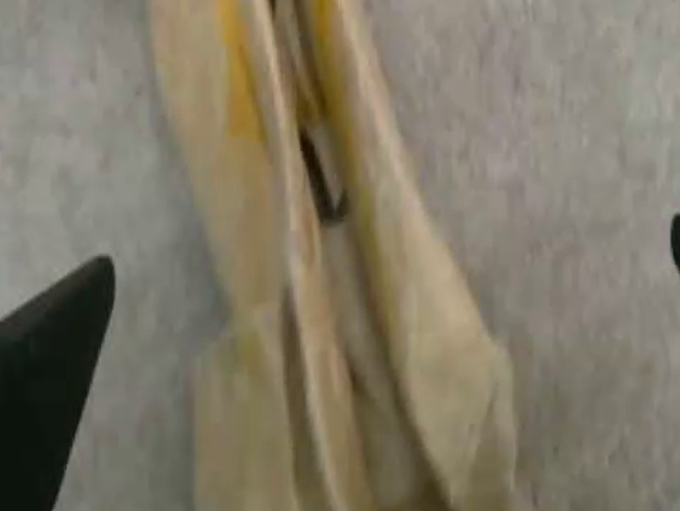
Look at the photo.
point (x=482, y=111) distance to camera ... 20.6 centimetres
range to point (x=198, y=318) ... 18.4 centimetres
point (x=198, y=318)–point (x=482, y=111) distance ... 9.3 centimetres
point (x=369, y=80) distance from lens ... 16.0 centimetres
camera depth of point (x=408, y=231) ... 14.9 centimetres
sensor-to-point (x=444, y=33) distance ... 21.3 centimetres
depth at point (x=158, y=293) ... 18.4 centimetres
